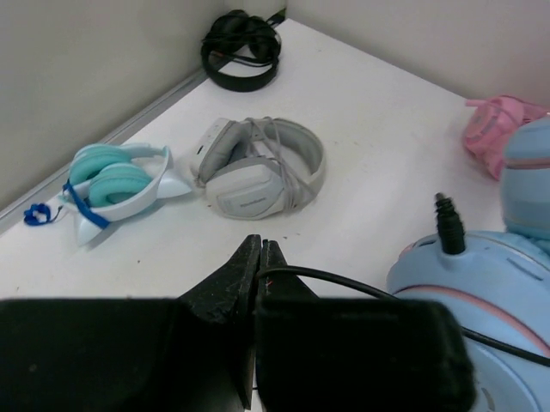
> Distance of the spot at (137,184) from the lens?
18.2 in
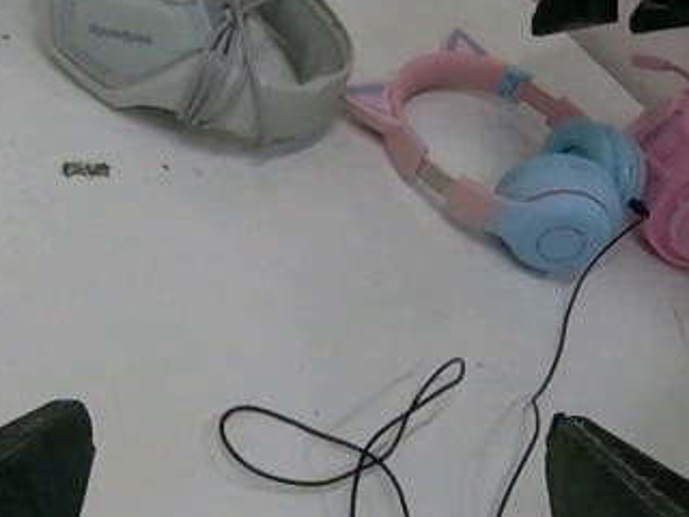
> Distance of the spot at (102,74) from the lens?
19.9 in
